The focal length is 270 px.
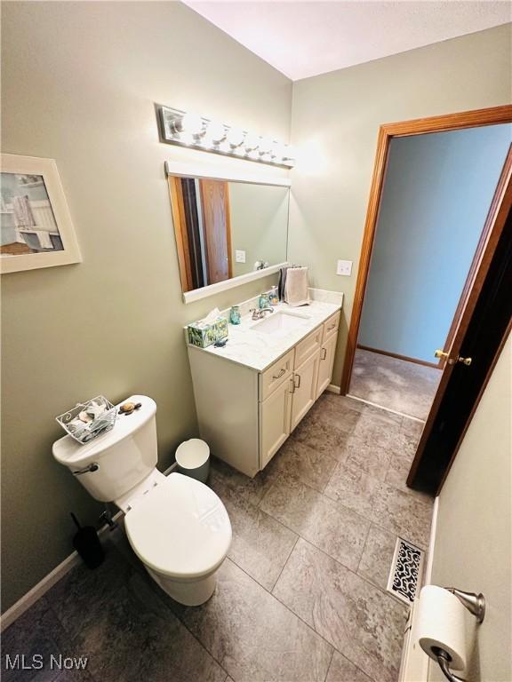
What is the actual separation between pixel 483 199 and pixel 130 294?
9.54 feet

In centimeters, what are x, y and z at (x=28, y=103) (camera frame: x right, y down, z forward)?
(-73, -76, 86)

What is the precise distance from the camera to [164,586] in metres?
1.22

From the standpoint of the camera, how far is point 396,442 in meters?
2.01

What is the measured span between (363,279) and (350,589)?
6.11ft

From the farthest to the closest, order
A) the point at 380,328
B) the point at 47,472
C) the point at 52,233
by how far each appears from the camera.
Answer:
the point at 380,328
the point at 47,472
the point at 52,233

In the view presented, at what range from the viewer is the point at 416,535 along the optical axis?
144 cm

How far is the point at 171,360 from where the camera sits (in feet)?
5.18

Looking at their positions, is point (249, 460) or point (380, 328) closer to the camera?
point (249, 460)

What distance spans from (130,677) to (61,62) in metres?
2.22

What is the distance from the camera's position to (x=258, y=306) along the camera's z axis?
2152 mm

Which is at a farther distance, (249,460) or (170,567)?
(249,460)

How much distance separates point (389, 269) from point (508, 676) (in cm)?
294

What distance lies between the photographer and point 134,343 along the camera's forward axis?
1.36m

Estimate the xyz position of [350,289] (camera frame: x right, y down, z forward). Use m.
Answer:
(0.76, -0.42, 2.17)

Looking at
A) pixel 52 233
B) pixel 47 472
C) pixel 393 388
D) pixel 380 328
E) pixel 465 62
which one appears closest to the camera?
pixel 52 233

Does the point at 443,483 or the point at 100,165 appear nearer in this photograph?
the point at 100,165

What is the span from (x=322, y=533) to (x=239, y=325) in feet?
4.32

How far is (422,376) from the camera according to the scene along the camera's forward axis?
280 cm

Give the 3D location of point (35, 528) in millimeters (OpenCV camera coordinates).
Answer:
(-948, 807, 1158)

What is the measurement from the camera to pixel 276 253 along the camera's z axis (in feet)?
7.46

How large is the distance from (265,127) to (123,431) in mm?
2013

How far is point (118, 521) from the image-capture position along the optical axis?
149 centimetres
